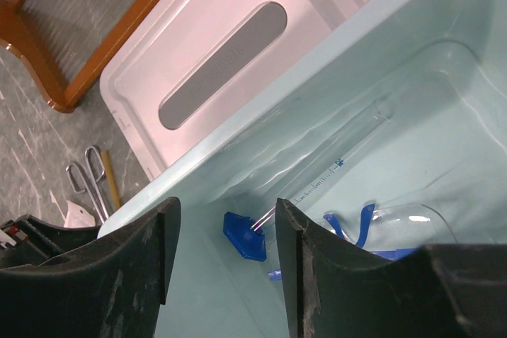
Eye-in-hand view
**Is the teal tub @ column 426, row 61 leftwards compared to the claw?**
No

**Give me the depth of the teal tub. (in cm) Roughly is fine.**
24

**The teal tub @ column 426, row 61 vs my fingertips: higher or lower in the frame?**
Higher

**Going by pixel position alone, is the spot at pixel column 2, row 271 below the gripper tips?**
Yes

